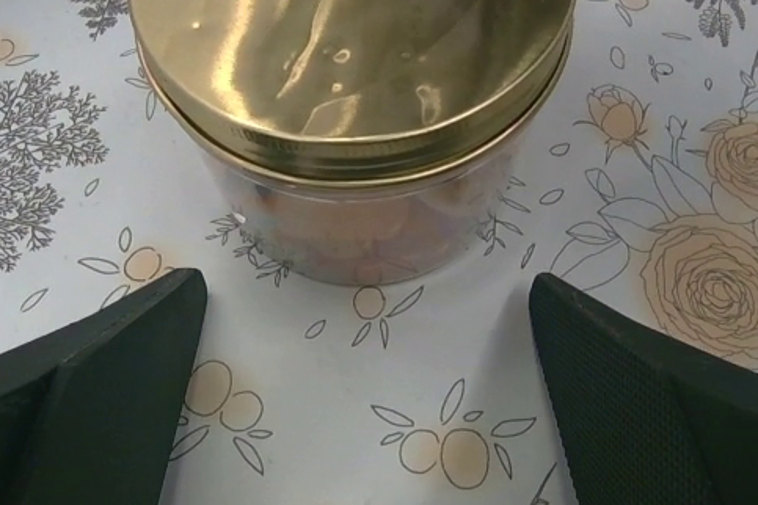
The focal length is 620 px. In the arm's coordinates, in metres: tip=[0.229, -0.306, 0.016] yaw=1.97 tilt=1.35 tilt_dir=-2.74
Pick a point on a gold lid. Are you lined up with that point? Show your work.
Gold lid: pixel (352, 11)
Spot straight below the gripper: (363, 283)
Error right in the image ≈ -0.002 m
Error up in the image ≈ 0.026 m
Image right, in the arm's axes = (cos(yaw), sin(yaw)) = (cos(1.97), sin(1.97)) = (-0.389, 0.921)
Image up, in the arm's axes = (-sin(yaw), cos(yaw)) = (-0.921, -0.389)
Move = error right · image right + error up · image up = -0.002 · (-0.389, 0.921) + 0.026 · (-0.921, -0.389) = (-0.023, -0.012) m
New position = tip + move = (0.229, -0.306) + (-0.023, -0.012) = (0.206, -0.318) m
Distance to move = √((-0.023)² + (-0.012)²) = 0.026 m
Lined up (within 0.02 m)? 0.026 ≥ 0.02, so no
